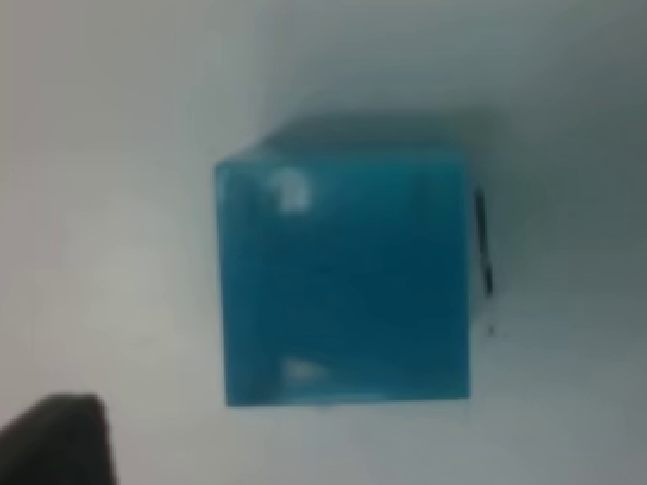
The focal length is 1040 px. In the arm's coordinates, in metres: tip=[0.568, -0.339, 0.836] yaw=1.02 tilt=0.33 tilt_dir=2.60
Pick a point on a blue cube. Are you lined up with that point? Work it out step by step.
Blue cube: pixel (345, 282)
Where the gripper would land: (480, 354)
Error right in the picture ~ -0.021 m
Error up in the picture ~ 0.011 m
Picture right, in the arm's axes = (cos(yaw), sin(yaw)) = (cos(1.02), sin(1.02)) = (0.523, 0.852)
Picture up, in the arm's axes = (-sin(yaw), cos(yaw)) = (-0.852, 0.523)
Move = error right * picture right + error up * picture up = -0.021 * (0.523, 0.852) + 0.011 * (-0.852, 0.523) = (-0.020, -0.012) m
Goal = tip + move = (0.568, -0.339) + (-0.020, -0.012) = (0.548, -0.351) m
Distance to move = sqrt((-0.020)**2 + (-0.012)**2) = 0.023 m
Lined up (within 0.02 m)? 0.023 >= 0.02, so no
